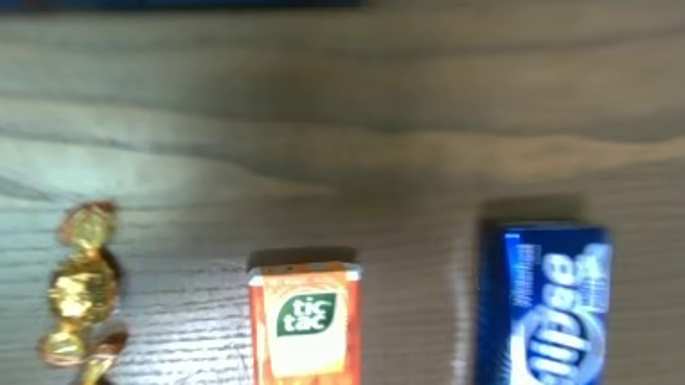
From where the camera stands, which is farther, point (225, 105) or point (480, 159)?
point (480, 159)

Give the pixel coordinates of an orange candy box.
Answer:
(306,369)

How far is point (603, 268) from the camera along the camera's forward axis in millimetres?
210

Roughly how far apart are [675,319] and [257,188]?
0.574 ft

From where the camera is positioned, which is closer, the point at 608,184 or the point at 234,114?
the point at 234,114

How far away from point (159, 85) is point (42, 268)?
7.6 cm

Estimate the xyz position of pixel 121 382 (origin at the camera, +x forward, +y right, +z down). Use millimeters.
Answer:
(197, -79, 68)

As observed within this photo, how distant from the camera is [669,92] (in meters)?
0.244

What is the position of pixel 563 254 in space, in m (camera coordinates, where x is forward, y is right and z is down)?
(0.208, 0.073, 0.021)

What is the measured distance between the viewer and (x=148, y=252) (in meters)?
0.197

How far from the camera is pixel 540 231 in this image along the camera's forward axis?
207 millimetres

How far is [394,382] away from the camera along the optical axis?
0.732 ft

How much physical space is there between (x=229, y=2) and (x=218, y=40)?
13 millimetres

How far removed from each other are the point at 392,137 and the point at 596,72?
82 millimetres

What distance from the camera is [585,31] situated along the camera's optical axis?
234 millimetres

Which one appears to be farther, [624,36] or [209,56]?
[624,36]

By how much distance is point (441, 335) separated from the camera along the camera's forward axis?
227 mm

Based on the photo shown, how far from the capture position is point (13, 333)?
0.612 feet
